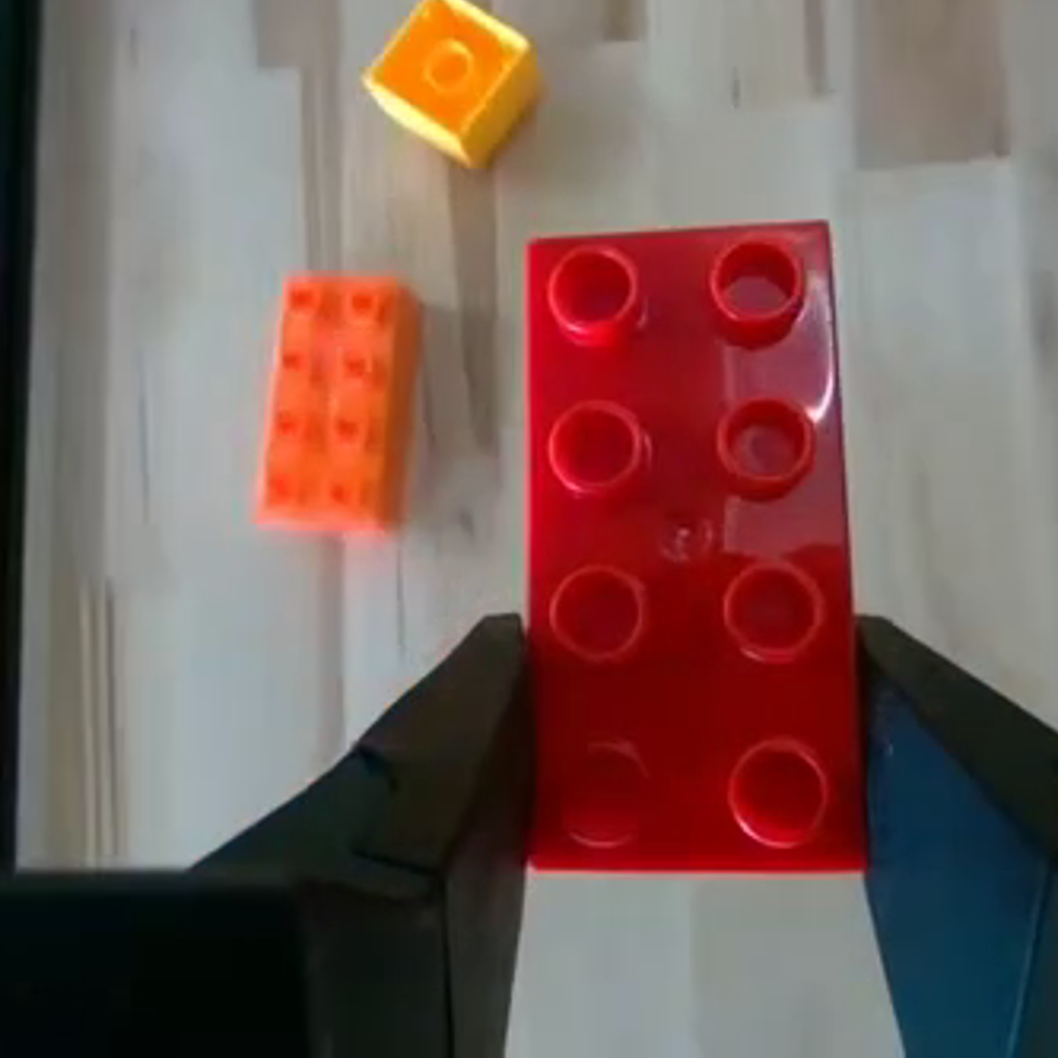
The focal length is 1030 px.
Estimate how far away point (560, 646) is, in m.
0.10
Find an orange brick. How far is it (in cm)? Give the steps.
Pixel: (328, 487)
Opposite edges: (325, 529), (353, 276)
Apparent size = √((353 − 325)² + (529 − 276)²) = 255 px
Real size ≈ 6.4 cm
Depth = focal length × real size ÷ apparent size = 1030 × 6.4 ÷ 255 = 25.9 cm
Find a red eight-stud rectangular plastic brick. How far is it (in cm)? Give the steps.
Pixel: (691, 500)
Opposite edges: (689, 231), (697, 870)
Apparent size = √((697 − 689)² + (870 − 231)²) = 639 px
Real size ≈ 6.1 cm
Depth = focal length × real size ÷ apparent size = 1030 × 6.1 ÷ 639 = 9.8 cm
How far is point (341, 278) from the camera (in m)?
0.26
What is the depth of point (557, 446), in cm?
9.9
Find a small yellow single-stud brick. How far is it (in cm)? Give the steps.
Pixel: (449, 77)
Opposite edges: (398, 33), (516, 120)
Apparent size = √((516 − 398)² + (120 − 33)²) = 147 px
Real size ≈ 3.7 cm
Depth = focal length × real size ÷ apparent size = 1030 × 3.7 ÷ 147 = 25.9 cm
